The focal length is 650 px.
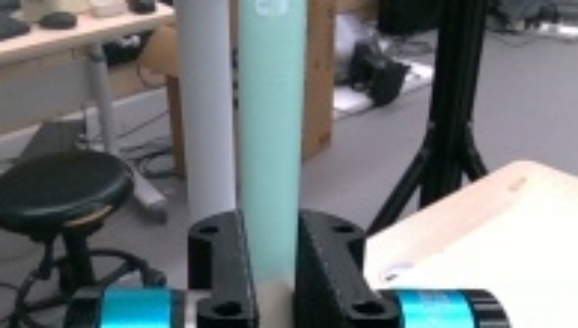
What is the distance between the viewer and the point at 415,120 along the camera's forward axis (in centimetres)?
270.7

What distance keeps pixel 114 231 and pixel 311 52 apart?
0.872m

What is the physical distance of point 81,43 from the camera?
1594mm

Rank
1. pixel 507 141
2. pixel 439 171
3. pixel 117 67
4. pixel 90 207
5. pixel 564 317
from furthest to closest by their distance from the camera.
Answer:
pixel 117 67
pixel 507 141
pixel 439 171
pixel 90 207
pixel 564 317

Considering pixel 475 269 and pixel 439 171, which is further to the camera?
pixel 439 171

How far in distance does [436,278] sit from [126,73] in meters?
2.451

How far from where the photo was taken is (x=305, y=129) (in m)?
2.312

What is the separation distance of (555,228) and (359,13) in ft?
9.914

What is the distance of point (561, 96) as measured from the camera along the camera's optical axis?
298.0 centimetres

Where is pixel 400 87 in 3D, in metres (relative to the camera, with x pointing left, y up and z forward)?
(-0.447, 0.305, 2.792)

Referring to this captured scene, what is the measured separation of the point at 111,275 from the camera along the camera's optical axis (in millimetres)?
1572

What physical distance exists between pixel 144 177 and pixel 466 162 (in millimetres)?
1092

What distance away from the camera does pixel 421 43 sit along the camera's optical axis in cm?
356.7

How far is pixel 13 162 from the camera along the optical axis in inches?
91.77

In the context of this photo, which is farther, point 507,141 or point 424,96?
point 424,96

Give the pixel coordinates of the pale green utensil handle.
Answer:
[269, 87]

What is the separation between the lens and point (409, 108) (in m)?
2.827

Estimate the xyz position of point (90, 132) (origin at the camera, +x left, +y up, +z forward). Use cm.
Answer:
(75.4, 11.9, 241.1)
